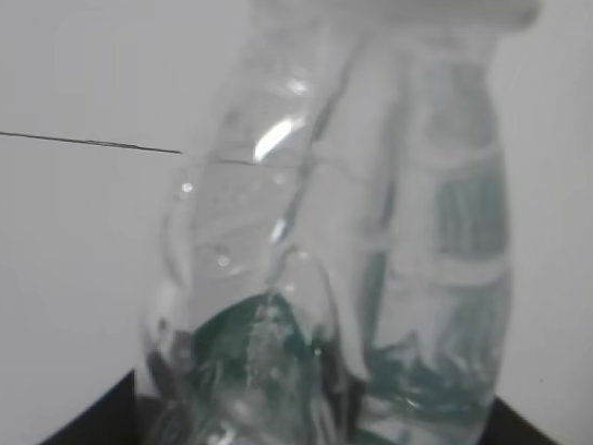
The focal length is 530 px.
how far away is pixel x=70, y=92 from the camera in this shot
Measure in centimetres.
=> 24.9
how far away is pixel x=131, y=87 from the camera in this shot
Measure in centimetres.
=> 25.5
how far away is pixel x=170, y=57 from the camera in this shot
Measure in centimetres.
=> 26.2
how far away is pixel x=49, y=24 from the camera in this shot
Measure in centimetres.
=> 25.3
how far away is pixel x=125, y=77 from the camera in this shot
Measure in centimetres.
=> 25.5
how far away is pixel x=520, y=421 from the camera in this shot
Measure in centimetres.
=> 8.3
